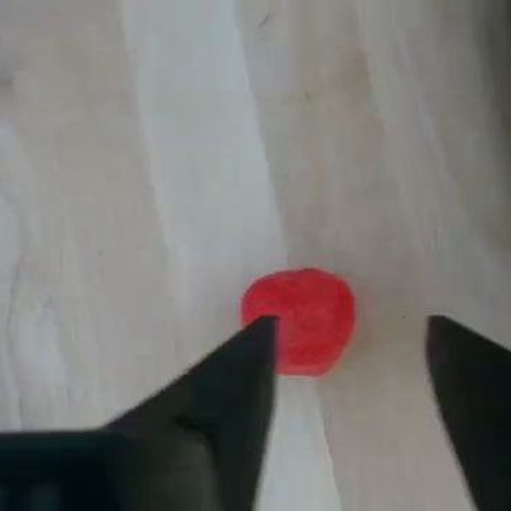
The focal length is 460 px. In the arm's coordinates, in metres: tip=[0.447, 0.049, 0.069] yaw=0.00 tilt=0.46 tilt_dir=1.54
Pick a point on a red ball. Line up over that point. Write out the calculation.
Red ball: pixel (305, 297)
Spot straight below the gripper: (344, 331)
Gap right in the image ≈ -0.012 m
Gap up in the image ≈ 0.011 m
Image right, in the arm's axes = (cos(yaw), sin(yaw)) = (cos(0.00), sin(0.00)) = (1.000, 0.000)
Image up, in the arm's axes = (-sin(yaw), cos(yaw)) = (0.000, 1.000)
Move = gap right × image right + gap up × image up = -0.012 × (1.000, 0.000) + 0.011 × (0.000, 1.000) = (-0.012, 0.011) m
New position = tip + move = (0.447, 0.049) + (-0.012, 0.011) = (0.435, 0.060) m
Length of the move = √((-0.012)² + 0.011²) = 0.016 m
Already lined up (within 0.02 m)? 0.016 < 0.02, so yes
